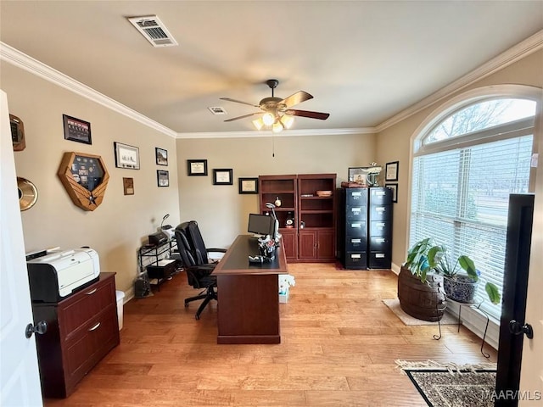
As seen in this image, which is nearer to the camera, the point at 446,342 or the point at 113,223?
the point at 446,342

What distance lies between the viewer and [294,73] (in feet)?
7.29

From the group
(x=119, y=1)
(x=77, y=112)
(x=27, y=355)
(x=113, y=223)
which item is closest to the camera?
(x=27, y=355)

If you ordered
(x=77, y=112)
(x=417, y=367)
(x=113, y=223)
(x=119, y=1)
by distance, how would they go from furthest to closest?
(x=113, y=223) → (x=77, y=112) → (x=417, y=367) → (x=119, y=1)

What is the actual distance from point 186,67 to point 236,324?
95.2 inches

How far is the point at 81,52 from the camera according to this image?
184 cm

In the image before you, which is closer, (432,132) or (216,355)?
(216,355)

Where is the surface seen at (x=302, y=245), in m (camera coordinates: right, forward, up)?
(0.60, 4.55, -0.82)

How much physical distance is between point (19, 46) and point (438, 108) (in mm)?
4057

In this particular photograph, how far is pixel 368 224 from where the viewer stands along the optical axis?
13.6 feet

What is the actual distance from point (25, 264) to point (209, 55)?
181cm

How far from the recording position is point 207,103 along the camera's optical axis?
299cm

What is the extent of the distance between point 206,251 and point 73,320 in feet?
4.99

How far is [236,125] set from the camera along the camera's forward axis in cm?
414

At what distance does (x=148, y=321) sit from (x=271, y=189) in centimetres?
302

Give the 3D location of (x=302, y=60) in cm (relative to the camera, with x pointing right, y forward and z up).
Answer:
(26, 200, 122)

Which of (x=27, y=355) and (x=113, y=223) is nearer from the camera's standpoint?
(x=27, y=355)

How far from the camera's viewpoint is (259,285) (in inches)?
86.4

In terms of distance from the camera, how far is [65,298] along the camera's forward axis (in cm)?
168

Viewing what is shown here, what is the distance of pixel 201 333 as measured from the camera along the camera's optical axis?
2416mm

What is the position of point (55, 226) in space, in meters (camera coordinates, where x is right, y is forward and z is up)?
(-2.01, 2.18, -0.22)

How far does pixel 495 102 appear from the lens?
220cm

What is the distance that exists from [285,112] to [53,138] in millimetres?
2222
